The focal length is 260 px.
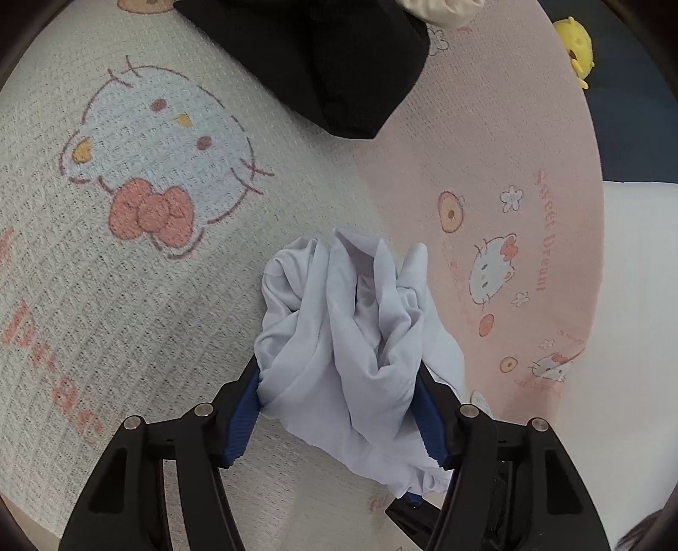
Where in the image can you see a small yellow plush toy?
[574, 43]

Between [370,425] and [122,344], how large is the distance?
0.360 feet

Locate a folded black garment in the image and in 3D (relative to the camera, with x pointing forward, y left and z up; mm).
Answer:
(335, 64), at (122, 0, 145)

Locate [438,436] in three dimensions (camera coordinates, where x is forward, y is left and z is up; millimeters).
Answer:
(68, -32, -46)

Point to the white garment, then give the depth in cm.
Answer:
[356, 339], 9.6 cm

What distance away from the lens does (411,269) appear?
4.61 inches

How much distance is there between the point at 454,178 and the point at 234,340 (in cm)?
38.9

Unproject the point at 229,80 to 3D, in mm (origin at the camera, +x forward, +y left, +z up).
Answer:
(129, 75, 147)

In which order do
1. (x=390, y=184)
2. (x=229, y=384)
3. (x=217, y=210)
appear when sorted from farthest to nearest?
(x=390, y=184) > (x=217, y=210) > (x=229, y=384)

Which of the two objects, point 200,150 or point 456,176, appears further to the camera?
point 456,176

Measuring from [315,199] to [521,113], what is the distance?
0.398 metres

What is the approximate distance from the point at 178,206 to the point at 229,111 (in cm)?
7.9

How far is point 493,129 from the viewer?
0.305 meters

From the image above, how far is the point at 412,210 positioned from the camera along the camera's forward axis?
322mm

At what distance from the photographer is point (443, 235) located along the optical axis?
1.238 ft

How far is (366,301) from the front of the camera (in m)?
0.110

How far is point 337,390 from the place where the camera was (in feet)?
0.338

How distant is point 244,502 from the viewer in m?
0.105

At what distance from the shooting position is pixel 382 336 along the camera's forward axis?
10.2cm

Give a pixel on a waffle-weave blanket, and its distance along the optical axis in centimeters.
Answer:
[140, 305], 8.9 centimeters

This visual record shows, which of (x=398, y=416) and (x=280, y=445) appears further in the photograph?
(x=280, y=445)
